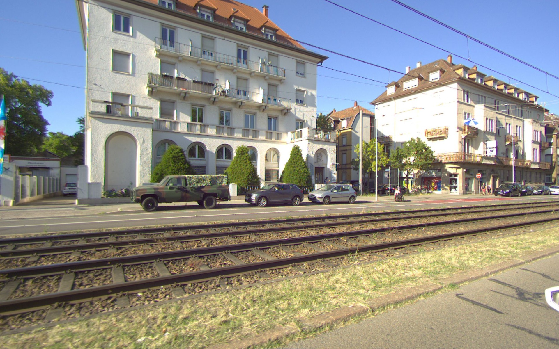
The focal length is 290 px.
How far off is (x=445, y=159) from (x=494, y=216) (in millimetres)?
31691

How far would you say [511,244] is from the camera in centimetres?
642

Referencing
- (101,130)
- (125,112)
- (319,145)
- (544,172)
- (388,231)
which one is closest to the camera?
(388,231)

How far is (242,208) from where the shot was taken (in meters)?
15.8

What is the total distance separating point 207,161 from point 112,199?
10.4 m

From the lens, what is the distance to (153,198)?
15.7 metres

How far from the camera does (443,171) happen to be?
4146cm

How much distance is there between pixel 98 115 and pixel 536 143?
72385 millimetres

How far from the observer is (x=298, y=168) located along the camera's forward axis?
2676 centimetres

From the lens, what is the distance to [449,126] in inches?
1608

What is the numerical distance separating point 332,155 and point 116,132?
2033cm

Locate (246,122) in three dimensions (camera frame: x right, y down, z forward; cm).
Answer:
(-425, -641, 3507)

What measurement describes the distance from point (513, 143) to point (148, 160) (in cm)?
5806

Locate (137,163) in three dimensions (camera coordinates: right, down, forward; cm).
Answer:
(-1065, -91, 2122)

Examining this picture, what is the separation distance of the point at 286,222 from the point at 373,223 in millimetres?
2960

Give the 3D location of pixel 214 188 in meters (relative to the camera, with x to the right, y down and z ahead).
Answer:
(-4.07, 0.71, 17.37)

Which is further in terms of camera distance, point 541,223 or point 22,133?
point 22,133

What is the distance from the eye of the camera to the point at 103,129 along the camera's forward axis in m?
20.1

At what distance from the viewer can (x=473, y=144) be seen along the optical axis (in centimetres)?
4226

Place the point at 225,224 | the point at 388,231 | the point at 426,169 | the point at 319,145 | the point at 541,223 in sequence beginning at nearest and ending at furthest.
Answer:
the point at 388,231
the point at 225,224
the point at 541,223
the point at 319,145
the point at 426,169

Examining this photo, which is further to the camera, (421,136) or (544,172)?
(544,172)

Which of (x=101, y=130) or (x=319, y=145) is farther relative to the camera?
(x=319, y=145)

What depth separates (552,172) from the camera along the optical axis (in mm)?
60119
